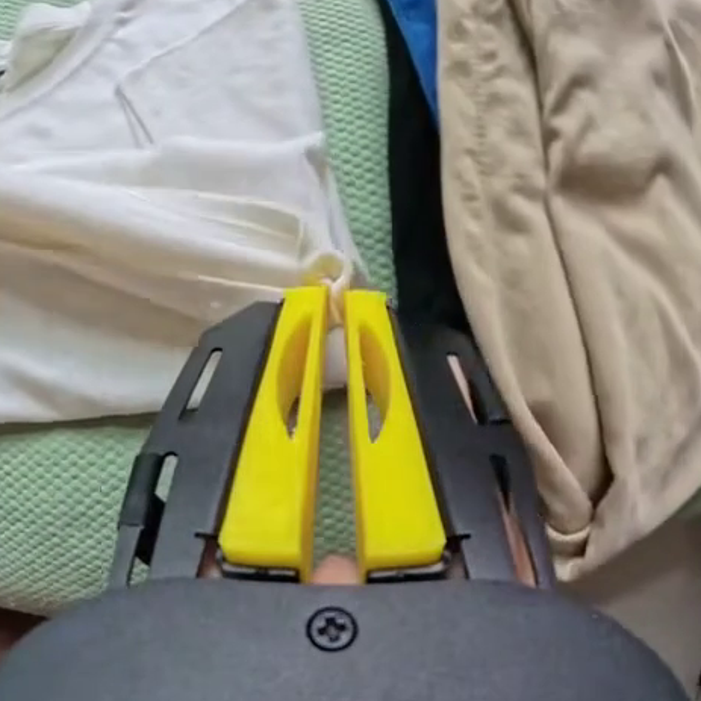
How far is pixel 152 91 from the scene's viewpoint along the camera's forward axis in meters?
0.25

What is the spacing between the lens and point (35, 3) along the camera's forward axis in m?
0.22

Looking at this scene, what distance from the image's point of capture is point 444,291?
0.22 metres

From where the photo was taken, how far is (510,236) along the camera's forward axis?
0.518ft

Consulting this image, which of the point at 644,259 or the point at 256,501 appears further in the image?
the point at 644,259

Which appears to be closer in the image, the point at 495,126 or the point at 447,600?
the point at 447,600

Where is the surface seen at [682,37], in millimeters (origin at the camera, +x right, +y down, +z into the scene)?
(226, -203, 181)

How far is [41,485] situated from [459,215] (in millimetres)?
294

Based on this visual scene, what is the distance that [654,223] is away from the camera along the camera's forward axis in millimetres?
167

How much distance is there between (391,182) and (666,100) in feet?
0.57

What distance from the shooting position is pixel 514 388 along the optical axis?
15.1cm

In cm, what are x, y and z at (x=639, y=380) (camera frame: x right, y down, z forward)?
(12.1, 1.5, 15.4)

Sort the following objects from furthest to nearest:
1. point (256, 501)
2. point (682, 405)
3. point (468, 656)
point (682, 405) > point (256, 501) > point (468, 656)

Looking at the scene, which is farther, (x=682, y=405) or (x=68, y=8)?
(x=68, y=8)

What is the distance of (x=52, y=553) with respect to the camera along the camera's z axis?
9.06 inches

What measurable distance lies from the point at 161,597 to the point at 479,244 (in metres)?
0.15

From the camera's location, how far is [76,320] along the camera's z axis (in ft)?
0.76

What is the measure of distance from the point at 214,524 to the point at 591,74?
22.7cm

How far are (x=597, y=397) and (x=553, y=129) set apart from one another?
0.376 ft

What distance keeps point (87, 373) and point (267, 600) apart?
234 millimetres

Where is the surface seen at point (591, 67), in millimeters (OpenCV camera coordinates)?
(116, -132, 154)

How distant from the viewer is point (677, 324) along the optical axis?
16.1cm

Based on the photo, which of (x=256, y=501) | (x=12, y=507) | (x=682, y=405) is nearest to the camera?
(x=256, y=501)
